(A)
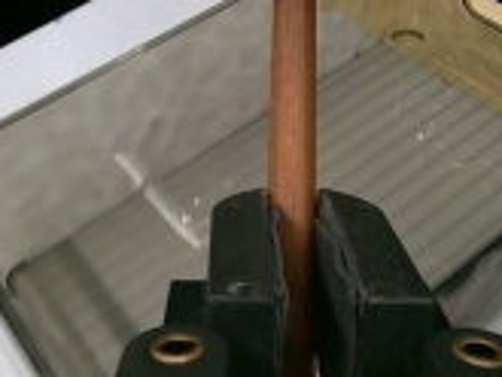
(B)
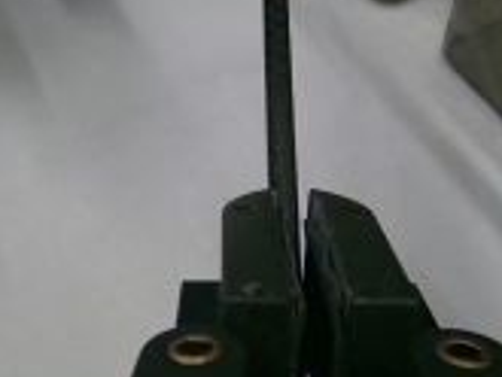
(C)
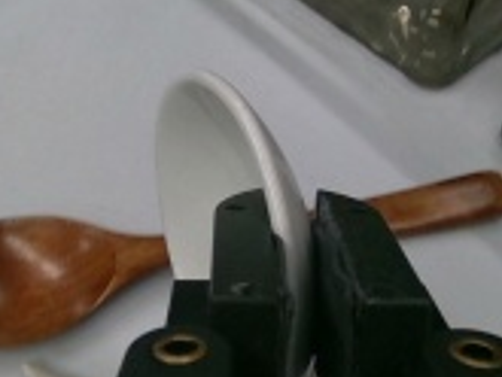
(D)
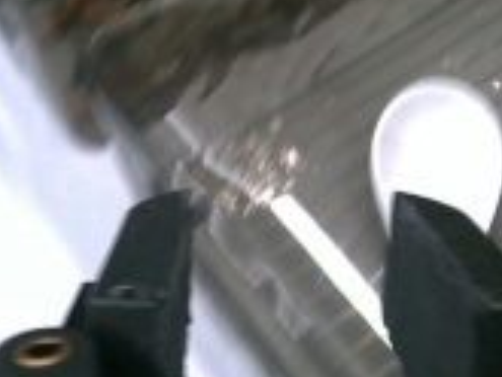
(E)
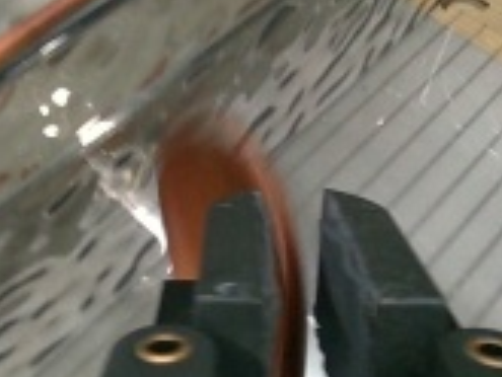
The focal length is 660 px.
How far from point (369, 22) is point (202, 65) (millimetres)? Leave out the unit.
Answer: 83
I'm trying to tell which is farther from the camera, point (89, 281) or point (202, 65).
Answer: point (89, 281)
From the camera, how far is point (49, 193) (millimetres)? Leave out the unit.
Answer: 131
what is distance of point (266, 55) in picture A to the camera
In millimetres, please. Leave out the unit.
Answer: 319
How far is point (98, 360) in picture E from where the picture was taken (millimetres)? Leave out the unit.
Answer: 180
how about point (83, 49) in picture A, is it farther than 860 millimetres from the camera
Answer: No.
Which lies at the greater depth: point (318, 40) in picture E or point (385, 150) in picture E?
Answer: point (385, 150) in picture E
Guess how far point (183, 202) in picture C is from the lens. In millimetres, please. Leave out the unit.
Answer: 169
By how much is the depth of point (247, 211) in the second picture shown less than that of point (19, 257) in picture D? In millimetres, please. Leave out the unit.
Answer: 134
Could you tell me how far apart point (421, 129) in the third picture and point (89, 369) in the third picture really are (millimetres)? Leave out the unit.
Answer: 130
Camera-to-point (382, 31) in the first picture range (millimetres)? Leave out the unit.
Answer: 366
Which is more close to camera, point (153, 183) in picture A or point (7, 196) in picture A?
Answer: point (7, 196) in picture A
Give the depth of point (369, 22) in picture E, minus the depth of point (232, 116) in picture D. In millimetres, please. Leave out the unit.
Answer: -39
